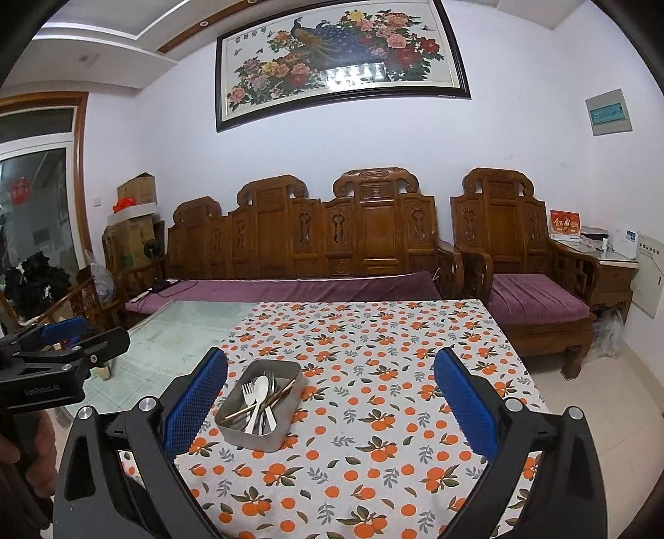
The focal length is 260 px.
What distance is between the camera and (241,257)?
68.30 inches

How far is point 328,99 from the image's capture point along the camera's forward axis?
1.36m

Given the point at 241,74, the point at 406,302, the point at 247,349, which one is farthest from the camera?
the point at 241,74

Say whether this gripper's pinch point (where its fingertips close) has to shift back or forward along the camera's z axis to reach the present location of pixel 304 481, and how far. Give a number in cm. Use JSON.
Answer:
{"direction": "forward", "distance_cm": 17.3}

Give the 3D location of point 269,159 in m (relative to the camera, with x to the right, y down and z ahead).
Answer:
(-0.417, -0.824, 1.586)

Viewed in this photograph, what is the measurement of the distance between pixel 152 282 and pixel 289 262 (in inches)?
48.16

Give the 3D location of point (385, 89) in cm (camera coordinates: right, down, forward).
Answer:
(34.8, -120.4, 125.9)

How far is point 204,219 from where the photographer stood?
5.891 ft

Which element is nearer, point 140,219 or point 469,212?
point 469,212

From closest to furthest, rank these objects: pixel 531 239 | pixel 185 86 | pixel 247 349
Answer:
pixel 247 349
pixel 531 239
pixel 185 86

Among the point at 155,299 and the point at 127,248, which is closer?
the point at 155,299

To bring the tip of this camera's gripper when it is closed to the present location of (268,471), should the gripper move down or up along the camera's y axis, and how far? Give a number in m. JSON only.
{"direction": "down", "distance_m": 0.274}

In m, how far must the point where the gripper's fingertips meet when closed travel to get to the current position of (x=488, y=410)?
0.08

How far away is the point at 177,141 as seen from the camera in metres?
1.69

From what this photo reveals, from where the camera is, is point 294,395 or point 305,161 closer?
point 294,395

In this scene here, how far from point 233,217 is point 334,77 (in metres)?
1.22

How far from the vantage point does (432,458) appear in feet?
1.02

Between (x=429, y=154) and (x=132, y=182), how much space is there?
240.9cm

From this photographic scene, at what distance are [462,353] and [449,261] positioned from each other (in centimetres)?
58.0

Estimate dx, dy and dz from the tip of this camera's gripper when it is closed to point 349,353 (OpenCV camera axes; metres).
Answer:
(0.046, 0.151, 0.503)

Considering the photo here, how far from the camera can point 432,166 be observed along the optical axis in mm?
1367

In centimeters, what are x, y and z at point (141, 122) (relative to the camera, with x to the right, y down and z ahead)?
(-194.1, -161.7, 170.0)

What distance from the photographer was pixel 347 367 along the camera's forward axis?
1.892 feet

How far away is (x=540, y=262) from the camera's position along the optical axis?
1213 millimetres

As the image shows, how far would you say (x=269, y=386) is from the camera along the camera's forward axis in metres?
0.49

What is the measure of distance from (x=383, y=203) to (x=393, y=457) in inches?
54.40

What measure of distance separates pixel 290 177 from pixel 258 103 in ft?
2.13
